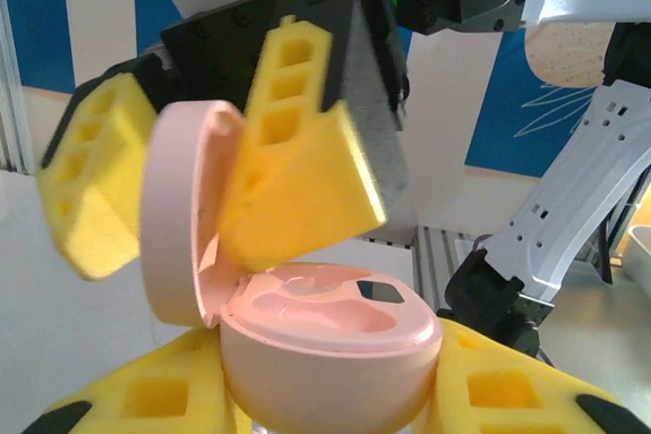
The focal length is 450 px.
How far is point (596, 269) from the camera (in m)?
0.719
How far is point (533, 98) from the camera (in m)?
0.651
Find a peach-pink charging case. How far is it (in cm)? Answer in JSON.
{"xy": [331, 347], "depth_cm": 6.4}
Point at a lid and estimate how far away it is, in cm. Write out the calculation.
Position in the image: (195, 137)
Endpoints: (191, 101), (194, 325)
Size in the image = √((194 - 191)² + (325 - 101)²) = 224 px
Actual size ≈ 4.2 cm
Distance from the camera = focal length × actual size / size in the image = 450 × 4.2 / 224 = 8.4 cm
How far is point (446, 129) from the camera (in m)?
0.687
